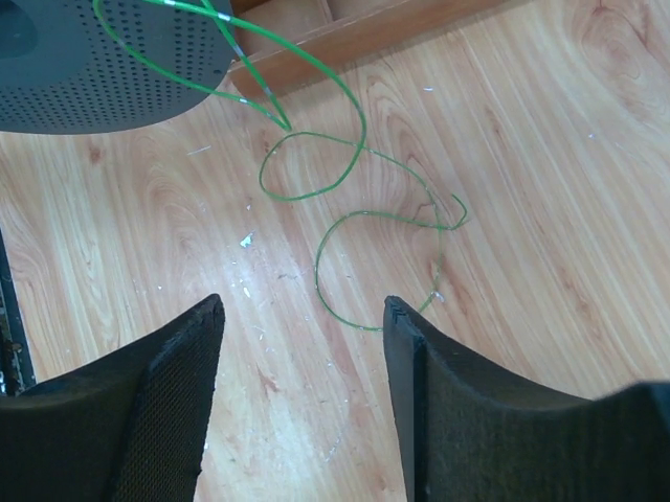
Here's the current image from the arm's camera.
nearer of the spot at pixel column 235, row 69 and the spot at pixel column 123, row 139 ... The spot at pixel column 235, row 69
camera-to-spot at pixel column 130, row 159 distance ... 402 mm
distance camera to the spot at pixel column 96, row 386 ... 73 mm
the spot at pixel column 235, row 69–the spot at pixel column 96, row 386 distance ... 314 mm
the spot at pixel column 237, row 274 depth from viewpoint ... 370 mm
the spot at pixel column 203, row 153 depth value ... 390 mm
